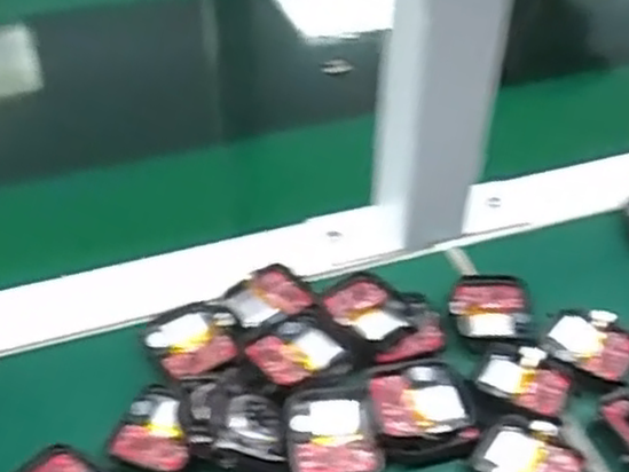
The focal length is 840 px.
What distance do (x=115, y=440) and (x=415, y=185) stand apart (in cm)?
18.9

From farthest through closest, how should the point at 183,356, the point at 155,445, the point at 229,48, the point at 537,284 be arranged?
1. the point at 229,48
2. the point at 537,284
3. the point at 183,356
4. the point at 155,445

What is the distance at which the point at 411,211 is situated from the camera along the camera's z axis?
1.425 feet

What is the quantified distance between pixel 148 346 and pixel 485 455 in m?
0.164

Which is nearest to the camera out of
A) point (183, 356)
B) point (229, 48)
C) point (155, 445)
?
point (155, 445)

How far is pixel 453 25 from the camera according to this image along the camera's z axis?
362mm

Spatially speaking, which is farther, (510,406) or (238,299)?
(238,299)

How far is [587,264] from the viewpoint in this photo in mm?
444

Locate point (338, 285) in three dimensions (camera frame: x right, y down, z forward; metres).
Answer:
(0.012, 0.025, 0.418)

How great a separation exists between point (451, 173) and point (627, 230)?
0.111 metres

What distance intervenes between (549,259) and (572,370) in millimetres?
81

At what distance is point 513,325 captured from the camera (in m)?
0.403

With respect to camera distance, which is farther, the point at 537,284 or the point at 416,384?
the point at 537,284

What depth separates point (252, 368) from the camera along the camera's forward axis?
372 millimetres

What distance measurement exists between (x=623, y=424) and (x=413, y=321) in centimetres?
10.5

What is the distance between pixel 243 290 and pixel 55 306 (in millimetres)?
94

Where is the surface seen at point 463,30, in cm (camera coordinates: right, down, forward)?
(6.4, -8.9, 36.4)

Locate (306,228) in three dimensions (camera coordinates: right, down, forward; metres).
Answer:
(-0.004, -0.004, 0.458)

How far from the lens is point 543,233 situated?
1.521 feet

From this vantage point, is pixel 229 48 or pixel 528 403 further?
pixel 229 48

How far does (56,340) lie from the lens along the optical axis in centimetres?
40.5

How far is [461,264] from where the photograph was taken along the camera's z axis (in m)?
0.443

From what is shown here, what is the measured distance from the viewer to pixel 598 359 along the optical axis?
0.389 metres
